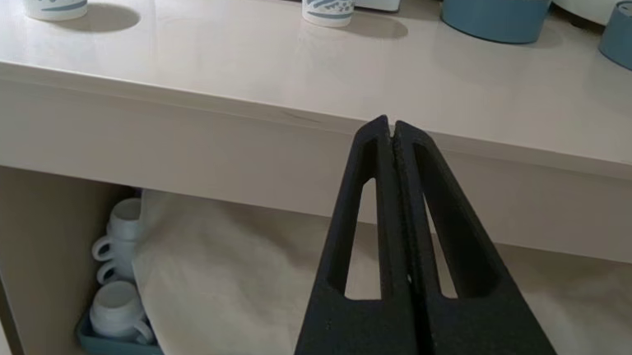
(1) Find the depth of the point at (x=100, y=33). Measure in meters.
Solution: Around 0.471 meters
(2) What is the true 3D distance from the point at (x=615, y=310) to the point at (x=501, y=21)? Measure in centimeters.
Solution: Around 41.3 centimeters
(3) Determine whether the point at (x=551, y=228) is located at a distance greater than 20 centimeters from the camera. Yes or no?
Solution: Yes
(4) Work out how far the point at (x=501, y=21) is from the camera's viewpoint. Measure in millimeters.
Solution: Around 566 millimeters
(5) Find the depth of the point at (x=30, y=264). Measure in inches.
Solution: Around 24.0 inches
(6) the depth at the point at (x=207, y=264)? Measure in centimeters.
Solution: Around 70.5 centimeters
